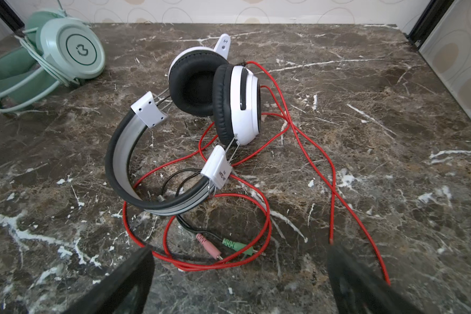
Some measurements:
**After applying np.flipud to the image, which would appear higher, the grey headband at pixel (118,160) or the white-and-black headphones at pixel (235,104)? Answer in JSON.**
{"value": "the grey headband"}

**If the white-and-black headphones at pixel (235,104) were pushed sideways until it fit snugly against the grey headband at pixel (118,160), which way would it travel in the photo, right or left? Answer in JSON.**
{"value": "left"}

**Which direction, left or right as seen in the image, should the grey headband at pixel (118,160) be nudged to get it closer to the white-and-black headphones at pixel (235,104)? Answer in JSON.**
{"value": "right"}

